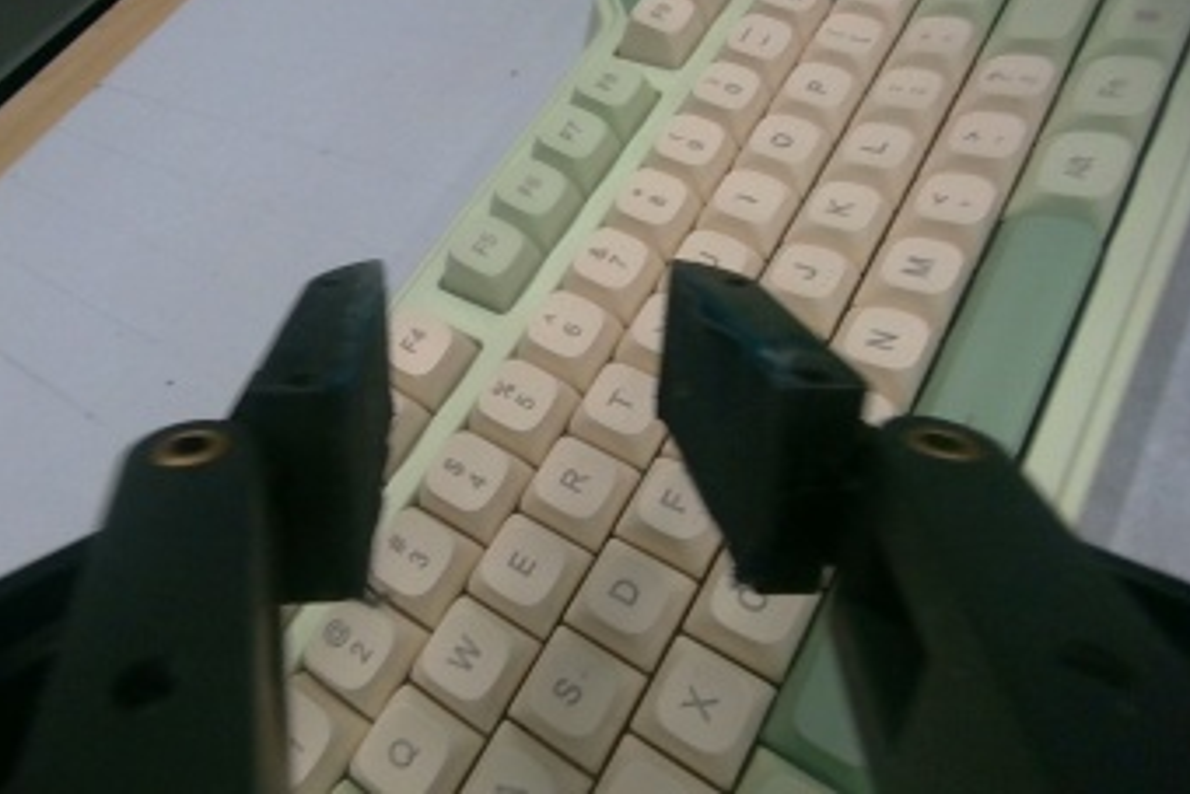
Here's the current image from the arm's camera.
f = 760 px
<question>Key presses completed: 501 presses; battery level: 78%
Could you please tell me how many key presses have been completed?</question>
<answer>501 presses</answer>
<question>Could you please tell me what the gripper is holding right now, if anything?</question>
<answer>The gripper doesn't appear to be holding anything; its jaws are open.</answer>
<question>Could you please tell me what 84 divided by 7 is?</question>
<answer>12</answer>
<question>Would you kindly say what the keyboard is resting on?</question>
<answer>The keyboard is resting on a pale grey-blue surface.</answer>
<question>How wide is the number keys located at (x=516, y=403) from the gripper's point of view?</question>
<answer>16 millimeters</answer>
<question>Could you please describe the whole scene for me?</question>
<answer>Two dark gripper jaws are open in front of a keyboard with cream and green keys. The keyboard sits at an angle on a pale grey-blue surface, and a strip of light wood colour is visible in the upper left corner.</answer>
